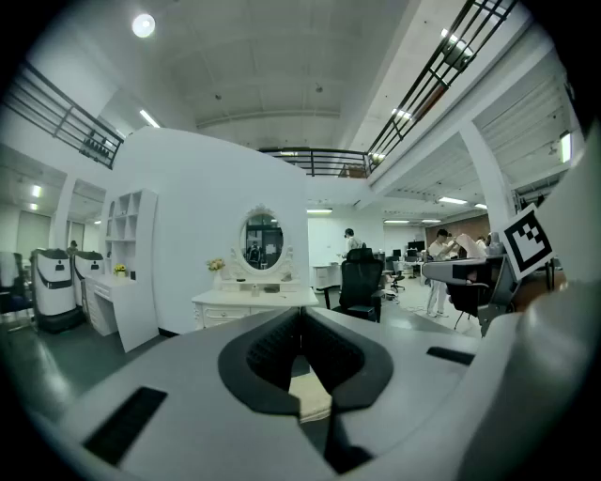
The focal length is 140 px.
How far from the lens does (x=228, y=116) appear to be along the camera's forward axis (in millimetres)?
3823

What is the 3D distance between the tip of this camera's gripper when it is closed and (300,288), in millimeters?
1255

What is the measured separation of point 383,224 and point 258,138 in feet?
19.93

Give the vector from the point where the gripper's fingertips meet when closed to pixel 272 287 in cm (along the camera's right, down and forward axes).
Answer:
(-25.3, 40.3, 115.3)

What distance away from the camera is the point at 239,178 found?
4.881ft

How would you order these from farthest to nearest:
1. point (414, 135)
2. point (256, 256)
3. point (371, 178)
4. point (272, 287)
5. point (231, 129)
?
point (231, 129)
point (371, 178)
point (414, 135)
point (256, 256)
point (272, 287)

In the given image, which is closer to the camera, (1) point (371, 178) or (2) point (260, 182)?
(2) point (260, 182)

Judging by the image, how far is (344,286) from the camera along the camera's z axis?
66.04 inches

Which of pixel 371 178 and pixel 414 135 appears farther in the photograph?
pixel 371 178

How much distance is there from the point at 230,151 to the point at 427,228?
23.540 ft

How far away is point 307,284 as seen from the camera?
1.42 meters

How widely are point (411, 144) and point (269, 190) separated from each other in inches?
96.58

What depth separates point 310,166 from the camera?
3.42 meters

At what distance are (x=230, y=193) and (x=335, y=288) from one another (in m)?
3.60

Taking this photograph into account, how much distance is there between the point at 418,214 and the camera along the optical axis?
4651mm

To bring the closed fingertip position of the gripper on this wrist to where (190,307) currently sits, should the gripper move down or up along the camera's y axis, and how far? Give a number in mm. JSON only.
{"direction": "down", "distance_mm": 745}

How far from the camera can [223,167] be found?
4.898 ft

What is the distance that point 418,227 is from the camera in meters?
5.01

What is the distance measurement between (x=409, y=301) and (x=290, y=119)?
704.7 cm

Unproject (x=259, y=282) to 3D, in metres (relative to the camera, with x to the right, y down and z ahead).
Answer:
(-0.373, 0.412, 1.281)

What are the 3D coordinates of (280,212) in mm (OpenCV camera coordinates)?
(-201, -271, 1476)

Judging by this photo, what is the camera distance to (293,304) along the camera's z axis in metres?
0.93

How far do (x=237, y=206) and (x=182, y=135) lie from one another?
5.426 ft

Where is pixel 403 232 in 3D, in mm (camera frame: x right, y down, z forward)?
(4101, -237, 4918)

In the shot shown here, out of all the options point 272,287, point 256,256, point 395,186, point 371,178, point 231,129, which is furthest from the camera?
point 231,129

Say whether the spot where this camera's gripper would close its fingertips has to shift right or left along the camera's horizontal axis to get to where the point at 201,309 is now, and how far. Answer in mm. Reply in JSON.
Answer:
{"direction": "left", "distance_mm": 785}
